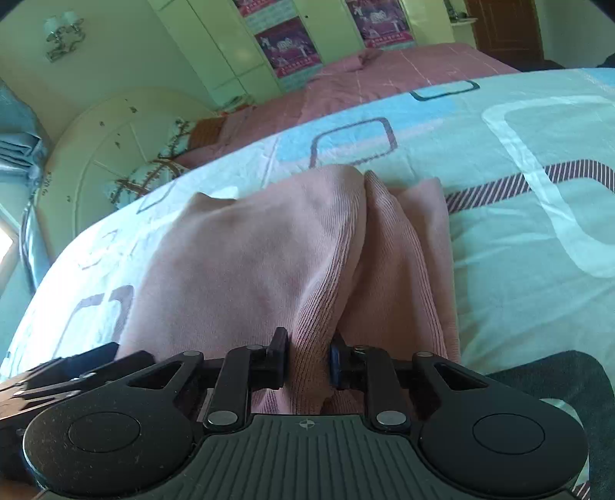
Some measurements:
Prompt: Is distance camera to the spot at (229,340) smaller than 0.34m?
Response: yes

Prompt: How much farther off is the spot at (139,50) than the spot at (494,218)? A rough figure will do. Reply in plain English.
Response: Around 1.16m deeper.

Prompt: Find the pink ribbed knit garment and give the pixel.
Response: (268,269)

